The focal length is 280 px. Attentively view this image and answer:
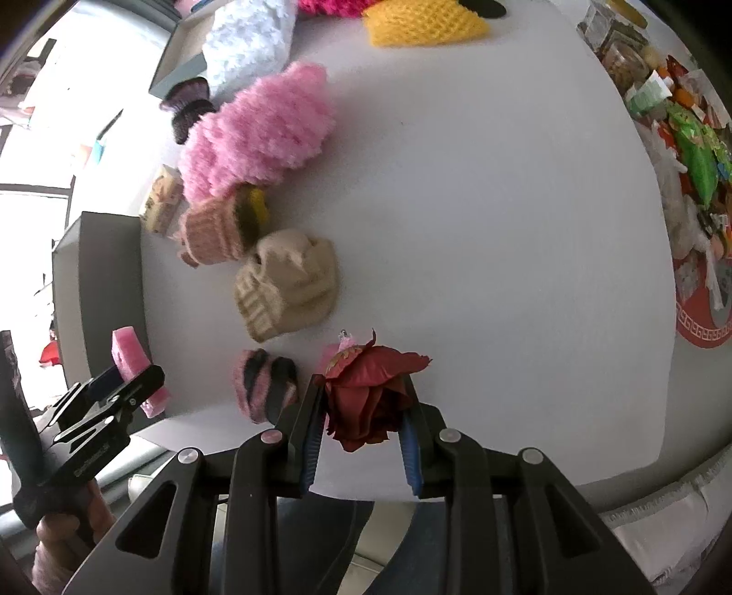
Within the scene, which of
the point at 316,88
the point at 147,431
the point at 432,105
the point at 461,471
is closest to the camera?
the point at 461,471

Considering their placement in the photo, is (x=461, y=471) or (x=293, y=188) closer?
(x=461, y=471)

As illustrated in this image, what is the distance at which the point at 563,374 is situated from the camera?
0.161m

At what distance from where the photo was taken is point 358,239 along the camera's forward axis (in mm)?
191

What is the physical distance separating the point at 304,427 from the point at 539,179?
8.17 inches

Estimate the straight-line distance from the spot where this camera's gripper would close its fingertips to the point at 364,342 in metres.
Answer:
0.069

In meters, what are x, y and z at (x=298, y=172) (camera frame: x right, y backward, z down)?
(-0.047, -0.198, -0.109)

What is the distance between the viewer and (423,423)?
85mm

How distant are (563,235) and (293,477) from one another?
20.8cm

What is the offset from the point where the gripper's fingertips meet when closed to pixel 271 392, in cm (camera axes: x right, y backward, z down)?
(-6.2, -5.4, 1.9)

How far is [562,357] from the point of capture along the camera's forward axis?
0.527 ft

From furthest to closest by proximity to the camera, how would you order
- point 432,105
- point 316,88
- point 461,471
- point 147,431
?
point 147,431 > point 432,105 > point 316,88 > point 461,471

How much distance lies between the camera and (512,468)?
6.5 cm

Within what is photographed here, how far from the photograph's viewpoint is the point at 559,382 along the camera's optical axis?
16.2 cm

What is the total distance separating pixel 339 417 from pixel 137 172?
405 millimetres

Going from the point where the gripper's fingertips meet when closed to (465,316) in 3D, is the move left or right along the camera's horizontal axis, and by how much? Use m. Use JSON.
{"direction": "right", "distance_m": 0.069}

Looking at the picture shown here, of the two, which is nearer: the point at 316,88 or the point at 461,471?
the point at 461,471

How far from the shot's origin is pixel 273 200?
206 millimetres

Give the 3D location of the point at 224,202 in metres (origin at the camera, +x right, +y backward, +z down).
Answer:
(-0.092, -0.167, -0.074)

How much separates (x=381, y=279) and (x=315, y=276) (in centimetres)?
4.5

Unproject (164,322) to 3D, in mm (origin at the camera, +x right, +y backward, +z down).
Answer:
(-211, -252, 12)

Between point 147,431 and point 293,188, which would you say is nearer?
point 293,188

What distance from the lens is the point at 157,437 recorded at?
0.284m

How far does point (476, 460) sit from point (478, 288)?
0.131m

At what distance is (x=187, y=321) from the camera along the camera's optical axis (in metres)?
0.241

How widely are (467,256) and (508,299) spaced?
0.040 metres

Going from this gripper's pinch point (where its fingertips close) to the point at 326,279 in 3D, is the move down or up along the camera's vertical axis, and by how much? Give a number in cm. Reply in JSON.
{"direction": "up", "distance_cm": 5.8}
